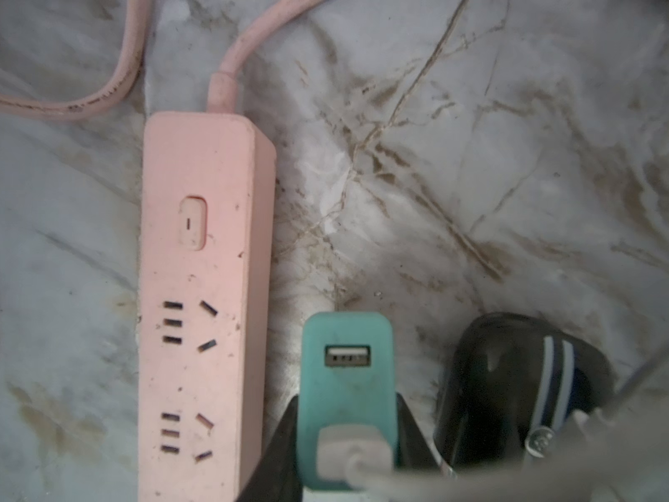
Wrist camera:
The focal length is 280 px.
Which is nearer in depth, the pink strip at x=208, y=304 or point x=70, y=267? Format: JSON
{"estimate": "pink strip at x=208, y=304"}
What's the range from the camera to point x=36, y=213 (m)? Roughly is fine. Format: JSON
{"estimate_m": 0.15}
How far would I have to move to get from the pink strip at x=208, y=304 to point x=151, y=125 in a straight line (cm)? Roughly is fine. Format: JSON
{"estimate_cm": 6}
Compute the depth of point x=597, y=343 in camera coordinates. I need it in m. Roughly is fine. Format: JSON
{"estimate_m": 0.12}
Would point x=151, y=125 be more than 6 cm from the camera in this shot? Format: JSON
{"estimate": true}
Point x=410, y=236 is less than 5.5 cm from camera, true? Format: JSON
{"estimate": false}
